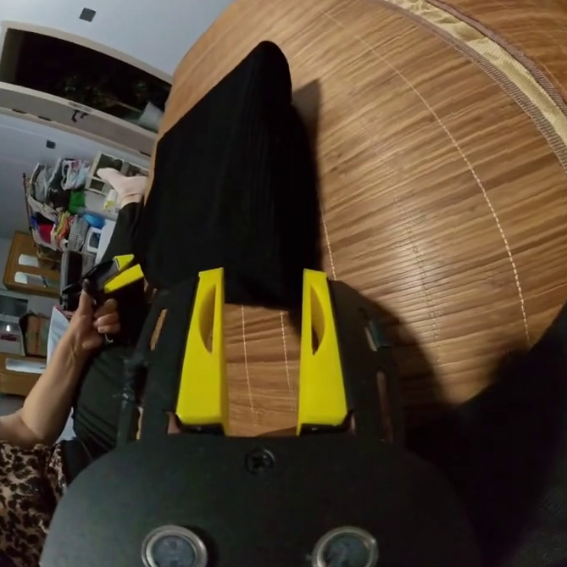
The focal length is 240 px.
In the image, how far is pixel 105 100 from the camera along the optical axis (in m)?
1.956

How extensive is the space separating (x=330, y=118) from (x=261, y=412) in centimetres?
34.2

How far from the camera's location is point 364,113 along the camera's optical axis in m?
0.202

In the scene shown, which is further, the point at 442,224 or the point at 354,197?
the point at 354,197

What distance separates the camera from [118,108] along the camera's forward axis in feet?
7.241

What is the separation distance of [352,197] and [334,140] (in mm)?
77

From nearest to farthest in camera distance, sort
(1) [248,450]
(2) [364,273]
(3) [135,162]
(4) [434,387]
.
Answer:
1. (1) [248,450]
2. (4) [434,387]
3. (2) [364,273]
4. (3) [135,162]

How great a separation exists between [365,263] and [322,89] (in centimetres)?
23.8

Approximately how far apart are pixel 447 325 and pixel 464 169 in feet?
0.385

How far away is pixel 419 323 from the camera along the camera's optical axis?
157 millimetres

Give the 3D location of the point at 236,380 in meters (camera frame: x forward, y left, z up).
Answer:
(0.272, 0.056, -0.118)

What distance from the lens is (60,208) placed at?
1885 millimetres

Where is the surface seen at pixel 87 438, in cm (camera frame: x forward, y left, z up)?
(32.4, 40.5, -33.0)

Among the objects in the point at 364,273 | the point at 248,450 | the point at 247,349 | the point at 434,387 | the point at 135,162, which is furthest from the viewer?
the point at 135,162

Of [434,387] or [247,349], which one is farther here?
[247,349]

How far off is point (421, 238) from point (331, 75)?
0.250 m

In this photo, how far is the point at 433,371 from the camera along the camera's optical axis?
0.145 meters

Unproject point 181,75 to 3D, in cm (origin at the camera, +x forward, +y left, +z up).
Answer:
(82.5, 48.2, 103.2)

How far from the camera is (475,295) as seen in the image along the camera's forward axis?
0.133 metres

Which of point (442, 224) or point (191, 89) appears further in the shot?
point (191, 89)

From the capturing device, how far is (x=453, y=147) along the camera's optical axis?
0.144 m

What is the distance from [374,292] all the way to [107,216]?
2978 mm

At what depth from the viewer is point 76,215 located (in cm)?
199.1
